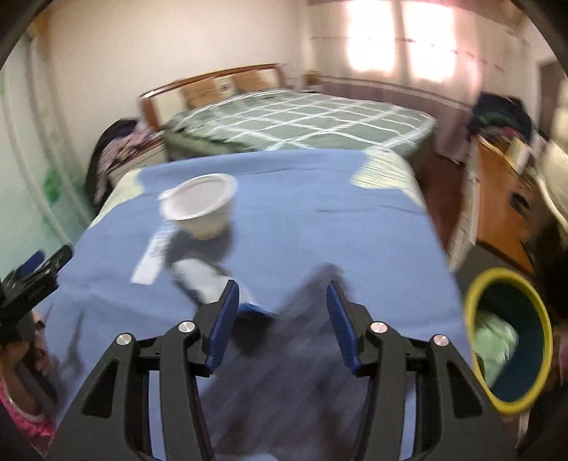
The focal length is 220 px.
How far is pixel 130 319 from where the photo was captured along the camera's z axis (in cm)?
18.0

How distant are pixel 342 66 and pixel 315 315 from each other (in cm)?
335.2

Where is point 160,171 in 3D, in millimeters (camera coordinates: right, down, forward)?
(-261, -131, 406)

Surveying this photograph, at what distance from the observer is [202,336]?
0.073 metres

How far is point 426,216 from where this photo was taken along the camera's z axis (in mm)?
249

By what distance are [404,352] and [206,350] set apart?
6.7 cm

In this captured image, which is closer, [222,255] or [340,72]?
[222,255]

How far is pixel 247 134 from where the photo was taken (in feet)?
3.705

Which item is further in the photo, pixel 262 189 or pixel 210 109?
pixel 210 109

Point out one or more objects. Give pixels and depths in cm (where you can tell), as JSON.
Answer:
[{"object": "cup", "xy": [200, 205]}, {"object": "bin", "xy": [511, 340]}, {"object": "wrapper", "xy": [202, 279], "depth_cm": 19.3}]

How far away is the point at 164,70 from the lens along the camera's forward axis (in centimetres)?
156.8

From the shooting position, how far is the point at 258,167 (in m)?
0.363

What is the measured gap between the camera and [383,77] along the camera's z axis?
2.069m

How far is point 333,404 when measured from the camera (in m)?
0.119

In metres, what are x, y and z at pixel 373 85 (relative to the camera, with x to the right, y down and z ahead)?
(1.218, -1.959, 2.238)

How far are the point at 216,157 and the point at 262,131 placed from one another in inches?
33.84

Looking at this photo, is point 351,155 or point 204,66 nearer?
point 351,155

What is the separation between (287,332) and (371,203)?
0.652 ft
